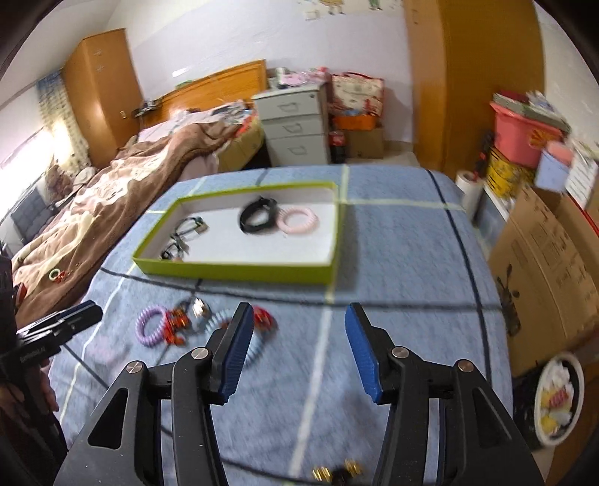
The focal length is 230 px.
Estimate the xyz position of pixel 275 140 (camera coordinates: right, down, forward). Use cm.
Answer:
(-14.0, -69.0, 131.7)

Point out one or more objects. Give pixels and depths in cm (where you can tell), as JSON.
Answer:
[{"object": "black band", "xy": [258, 217]}, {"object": "purple coil tie", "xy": [149, 325]}, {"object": "pink coil tie", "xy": [300, 220]}, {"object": "pink bin", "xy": [520, 130]}, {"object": "green-rimmed tray", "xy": [240, 269], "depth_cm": 23.0}]

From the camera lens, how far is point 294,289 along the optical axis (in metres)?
0.231

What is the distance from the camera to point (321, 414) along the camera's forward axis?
14.2 centimetres

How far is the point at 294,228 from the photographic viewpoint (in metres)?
0.287

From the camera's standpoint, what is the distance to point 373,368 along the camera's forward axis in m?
0.070

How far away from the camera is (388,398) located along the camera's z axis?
0.061 meters

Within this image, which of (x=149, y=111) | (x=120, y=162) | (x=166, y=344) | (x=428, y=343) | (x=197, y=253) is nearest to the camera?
(x=428, y=343)

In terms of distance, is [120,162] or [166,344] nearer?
[166,344]

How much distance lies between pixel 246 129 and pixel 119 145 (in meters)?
1.514

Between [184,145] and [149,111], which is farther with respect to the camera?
[149,111]

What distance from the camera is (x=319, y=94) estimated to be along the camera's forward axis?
1.082 metres

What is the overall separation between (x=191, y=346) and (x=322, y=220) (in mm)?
218

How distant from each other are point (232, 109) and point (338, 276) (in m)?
1.589

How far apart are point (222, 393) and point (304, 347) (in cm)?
13.4

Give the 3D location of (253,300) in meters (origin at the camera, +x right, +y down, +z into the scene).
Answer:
(-0.045, 0.051, 0.229)

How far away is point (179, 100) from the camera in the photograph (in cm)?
154.1

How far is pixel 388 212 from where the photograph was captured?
28.9 cm
